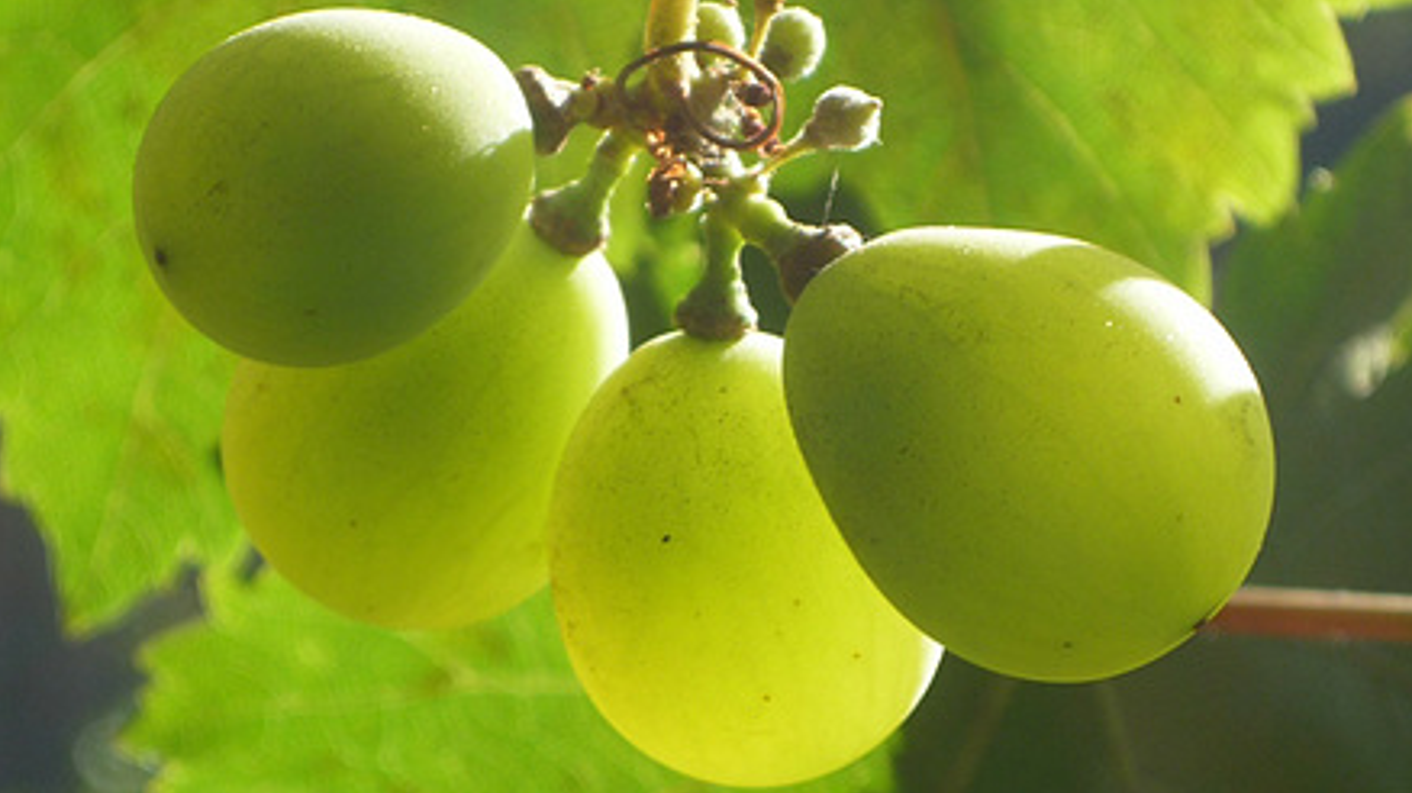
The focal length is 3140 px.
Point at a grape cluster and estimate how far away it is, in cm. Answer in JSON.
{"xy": [697, 436], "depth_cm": 14.4}
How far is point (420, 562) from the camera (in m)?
0.154
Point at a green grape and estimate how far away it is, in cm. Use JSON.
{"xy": [1033, 443], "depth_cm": 13.1}
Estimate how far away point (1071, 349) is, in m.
0.132
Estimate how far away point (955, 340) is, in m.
0.133
